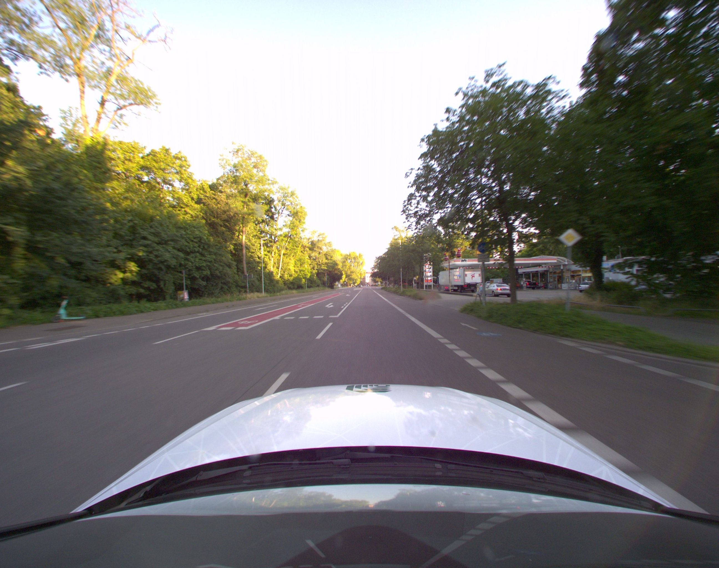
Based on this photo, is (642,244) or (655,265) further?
(642,244)

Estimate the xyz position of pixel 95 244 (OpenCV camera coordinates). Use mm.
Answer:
(-15611, -2155, 15598)

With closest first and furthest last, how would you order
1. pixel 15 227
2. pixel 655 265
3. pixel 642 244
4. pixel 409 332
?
pixel 409 332 → pixel 15 227 → pixel 655 265 → pixel 642 244

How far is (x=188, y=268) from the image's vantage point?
75.1 feet

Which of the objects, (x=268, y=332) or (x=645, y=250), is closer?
(x=268, y=332)

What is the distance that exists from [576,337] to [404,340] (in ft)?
14.9

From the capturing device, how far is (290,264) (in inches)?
2281

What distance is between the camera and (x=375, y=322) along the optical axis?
10.6m

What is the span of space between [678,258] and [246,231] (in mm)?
40237

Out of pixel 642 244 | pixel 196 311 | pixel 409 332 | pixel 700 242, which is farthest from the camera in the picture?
pixel 196 311

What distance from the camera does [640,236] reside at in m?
14.0

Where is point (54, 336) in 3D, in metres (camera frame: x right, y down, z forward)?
(-11.76, 2.03, 10.21)

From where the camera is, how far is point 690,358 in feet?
17.1

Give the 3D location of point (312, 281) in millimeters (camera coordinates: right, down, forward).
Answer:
(-14941, -127, 76657)

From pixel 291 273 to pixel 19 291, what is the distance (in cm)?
4524

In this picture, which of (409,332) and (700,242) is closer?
(409,332)

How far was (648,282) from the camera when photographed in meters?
15.3

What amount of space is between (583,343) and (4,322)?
2109 centimetres

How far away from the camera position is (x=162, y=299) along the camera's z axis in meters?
22.2

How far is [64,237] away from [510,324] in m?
19.5

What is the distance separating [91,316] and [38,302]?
215 centimetres

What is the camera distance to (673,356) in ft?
17.6

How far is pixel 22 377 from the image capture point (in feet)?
16.1
